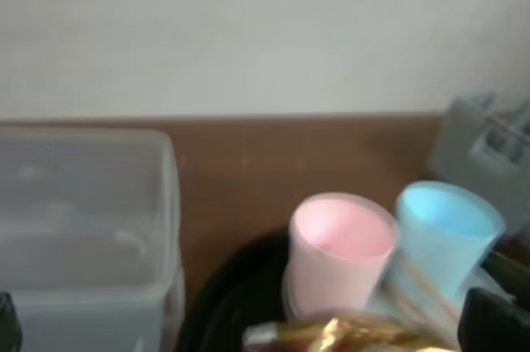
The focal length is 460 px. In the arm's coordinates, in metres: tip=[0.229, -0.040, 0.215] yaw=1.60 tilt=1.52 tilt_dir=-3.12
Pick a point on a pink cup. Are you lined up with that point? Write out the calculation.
Pink cup: pixel (343, 228)
Spot straight below the gripper: below the picture
Offset right in the picture ≈ 0.100 m
Offset up in the picture ≈ 0.228 m
Picture right, in the arm's axes = (cos(yaw), sin(yaw)) = (cos(1.60), sin(1.60)) = (-0.029, 1.000)
Picture up, in the arm's axes = (-sin(yaw), cos(yaw)) = (-1.000, -0.029)
Move = offset right * picture right + offset up * picture up = 0.100 * (-0.029, 1.000) + 0.228 * (-1.000, -0.029) = (-0.231, 0.093) m
New position = tip + move = (0.229, -0.040) + (-0.231, 0.093) = (-0.002, 0.053) m
Distance to move = sqrt((-0.231)^2 + 0.093^2) = 0.249 m
Lined up (within 0.02 m)? 0.249 >= 0.02, so no
